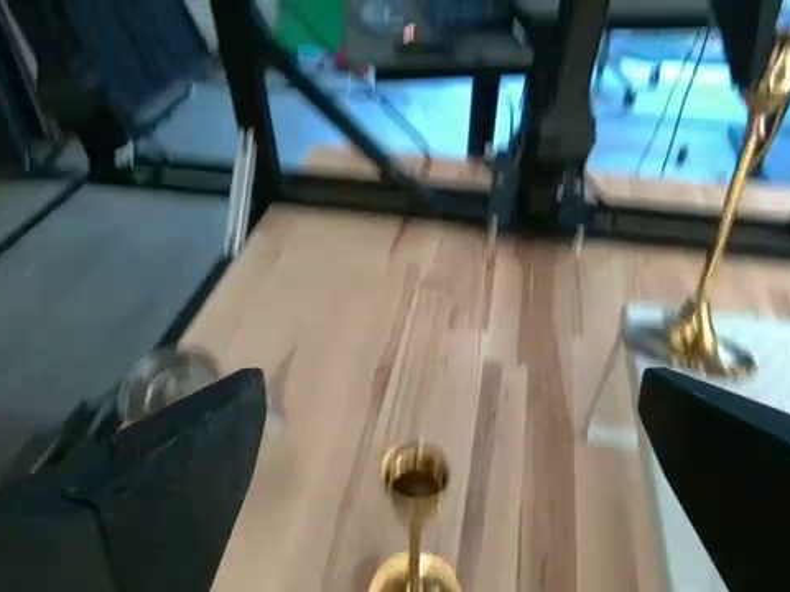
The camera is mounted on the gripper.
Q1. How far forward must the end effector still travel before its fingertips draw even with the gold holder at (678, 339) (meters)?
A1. 0.159 m

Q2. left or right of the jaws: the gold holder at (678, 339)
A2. right

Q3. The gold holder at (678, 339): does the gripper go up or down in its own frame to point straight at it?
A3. down

